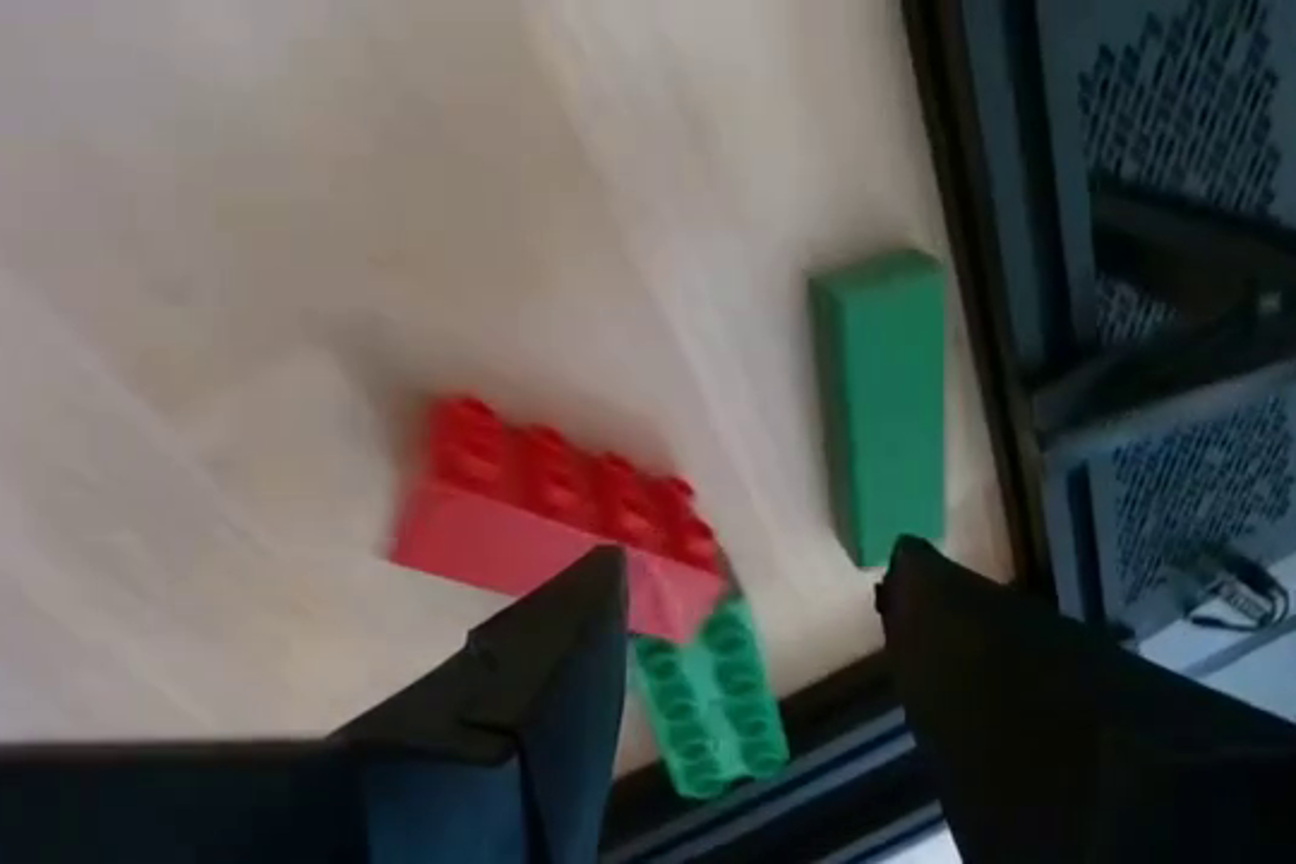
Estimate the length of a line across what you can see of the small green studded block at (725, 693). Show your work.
Physical size ≈ 3.0 cm
Edge pixels: (650, 715), (767, 681)
Apparent size = √((767 − 650)² + (715 − 681)²) = 122 px
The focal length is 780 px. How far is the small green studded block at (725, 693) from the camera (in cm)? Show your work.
Depth = focal length × physical size ÷ apparent size = 780 × 3.0 ÷ 122 = 19.2 cm
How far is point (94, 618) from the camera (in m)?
0.160
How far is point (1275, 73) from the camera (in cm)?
15.5
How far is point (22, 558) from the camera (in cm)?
15.0
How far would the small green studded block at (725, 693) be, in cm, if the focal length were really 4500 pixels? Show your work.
Depth = focal length × physical size ÷ apparent size = 4500 × 3.0 ÷ 122 = 110.7 cm
